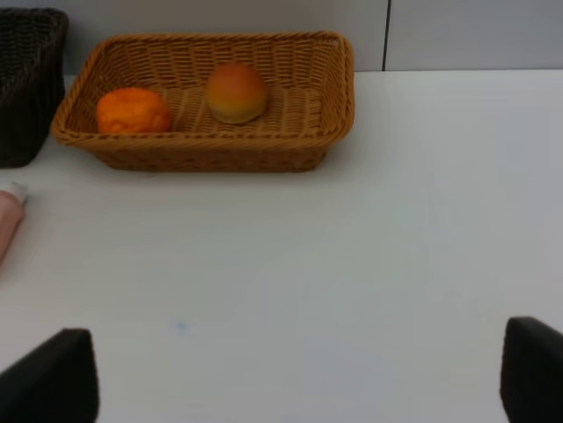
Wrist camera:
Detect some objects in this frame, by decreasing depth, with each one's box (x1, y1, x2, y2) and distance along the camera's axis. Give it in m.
brown wicker basket: [52, 32, 355, 172], 0.623 m
black wicker basket: [0, 8, 69, 167], 0.619 m
round bread bun: [205, 63, 267, 124], 0.560 m
orange fruit: [96, 87, 171, 133], 0.517 m

